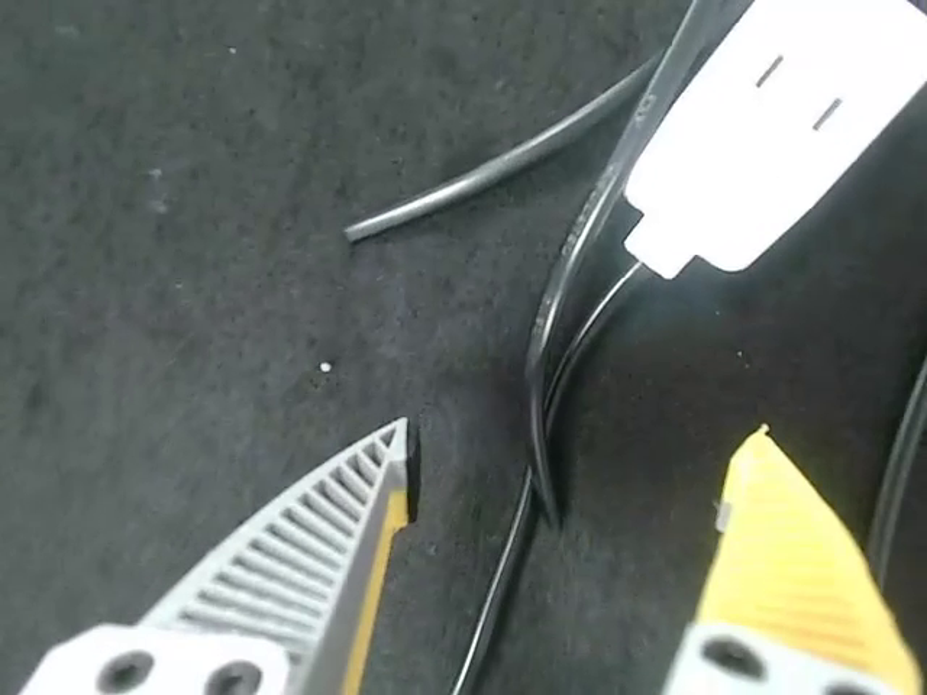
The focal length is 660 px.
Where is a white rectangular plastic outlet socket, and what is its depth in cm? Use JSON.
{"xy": [768, 132], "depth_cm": 11.4}
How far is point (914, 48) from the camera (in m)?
0.107
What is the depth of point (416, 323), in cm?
14.7
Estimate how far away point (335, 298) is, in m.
0.149
